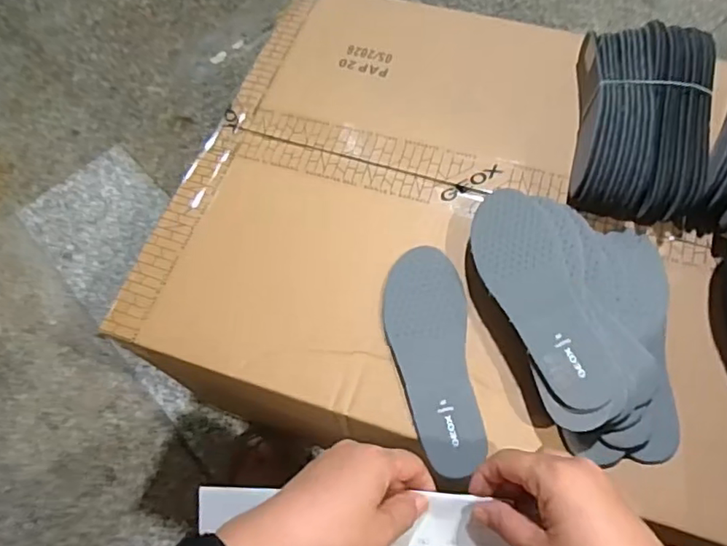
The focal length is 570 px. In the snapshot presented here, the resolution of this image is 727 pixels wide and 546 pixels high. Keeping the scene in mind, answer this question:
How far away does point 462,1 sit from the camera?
1.163 m

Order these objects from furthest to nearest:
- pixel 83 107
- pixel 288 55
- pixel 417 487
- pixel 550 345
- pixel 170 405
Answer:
pixel 83 107, pixel 170 405, pixel 288 55, pixel 550 345, pixel 417 487

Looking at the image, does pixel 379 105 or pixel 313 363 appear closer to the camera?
pixel 313 363

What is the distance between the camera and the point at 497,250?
472 mm

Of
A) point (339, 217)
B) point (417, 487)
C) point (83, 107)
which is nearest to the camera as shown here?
point (417, 487)

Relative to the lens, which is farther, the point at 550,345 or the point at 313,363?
the point at 313,363

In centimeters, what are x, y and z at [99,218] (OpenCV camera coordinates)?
(-44.5, -9.2, 96.5)

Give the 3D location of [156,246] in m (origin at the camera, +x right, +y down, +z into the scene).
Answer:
(-0.193, -0.025, 0.532)

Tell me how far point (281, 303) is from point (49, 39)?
103.0 centimetres

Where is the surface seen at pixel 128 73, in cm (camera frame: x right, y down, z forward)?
(-46.8, -39.8, 113.1)

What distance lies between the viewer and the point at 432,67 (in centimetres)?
61.2

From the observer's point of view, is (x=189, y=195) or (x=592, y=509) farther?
(x=189, y=195)

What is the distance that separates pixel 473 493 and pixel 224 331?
25.1cm

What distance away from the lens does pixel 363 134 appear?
57.6 centimetres

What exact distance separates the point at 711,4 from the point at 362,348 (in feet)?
3.674

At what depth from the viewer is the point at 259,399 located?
0.661m

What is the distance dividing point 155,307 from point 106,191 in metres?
0.570

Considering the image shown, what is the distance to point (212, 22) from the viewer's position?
1184mm

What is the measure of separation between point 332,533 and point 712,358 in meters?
0.339

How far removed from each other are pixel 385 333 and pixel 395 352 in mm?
20

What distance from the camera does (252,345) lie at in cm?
49.6

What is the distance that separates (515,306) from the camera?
17.68 inches

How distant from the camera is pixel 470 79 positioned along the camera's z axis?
0.606 metres
